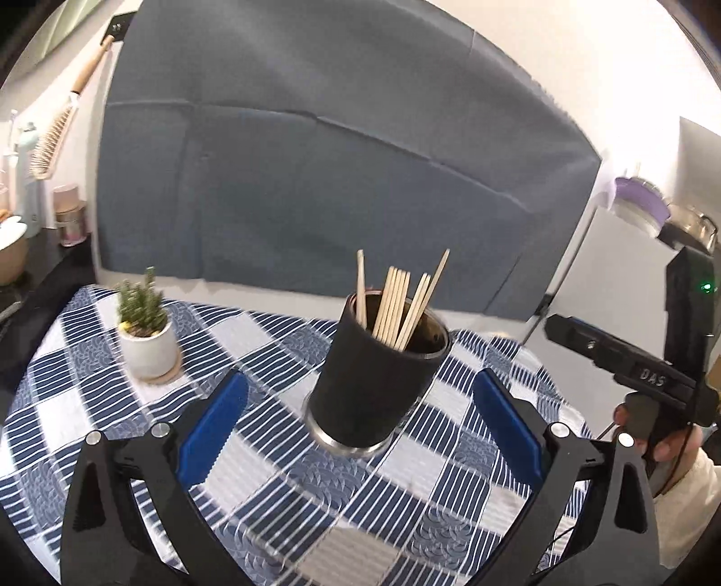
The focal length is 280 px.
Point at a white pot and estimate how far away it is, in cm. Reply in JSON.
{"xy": [151, 357], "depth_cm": 23.3}
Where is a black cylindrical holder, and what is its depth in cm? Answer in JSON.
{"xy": [369, 383], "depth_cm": 22.7}
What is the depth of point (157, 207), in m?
0.351
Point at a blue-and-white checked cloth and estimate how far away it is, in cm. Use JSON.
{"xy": [422, 513], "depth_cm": 23.0}
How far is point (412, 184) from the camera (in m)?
0.459
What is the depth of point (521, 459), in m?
0.066
